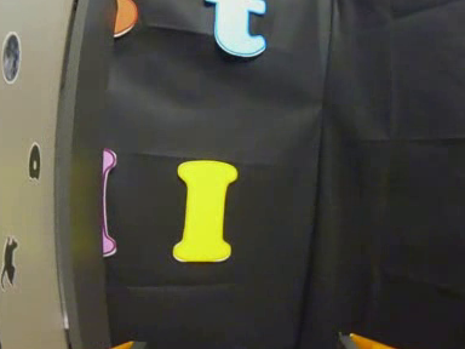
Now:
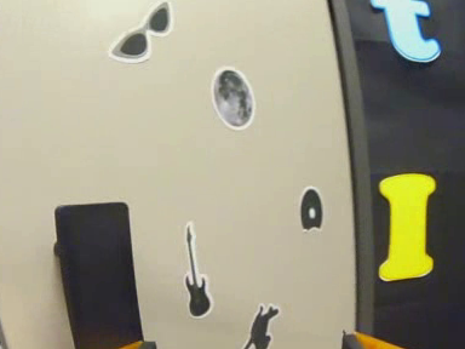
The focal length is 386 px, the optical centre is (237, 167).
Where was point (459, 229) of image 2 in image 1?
[260, 220]
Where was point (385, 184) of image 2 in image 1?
[183, 168]
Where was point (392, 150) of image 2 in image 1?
[197, 137]
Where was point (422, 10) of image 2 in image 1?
[257, 7]
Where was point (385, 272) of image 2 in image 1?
[181, 252]
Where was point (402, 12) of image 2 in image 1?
[234, 8]
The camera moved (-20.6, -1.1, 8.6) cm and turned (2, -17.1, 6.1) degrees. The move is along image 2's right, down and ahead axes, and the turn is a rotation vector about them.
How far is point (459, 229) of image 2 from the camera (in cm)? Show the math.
In image 1: (260, 220)
Lens distortion: too large to triangulate
Depth by eye ~ 93.1 cm
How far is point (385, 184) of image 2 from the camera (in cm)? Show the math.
In image 1: (183, 168)
Lens distortion: too large to triangulate
Depth by eye ~ 90.7 cm
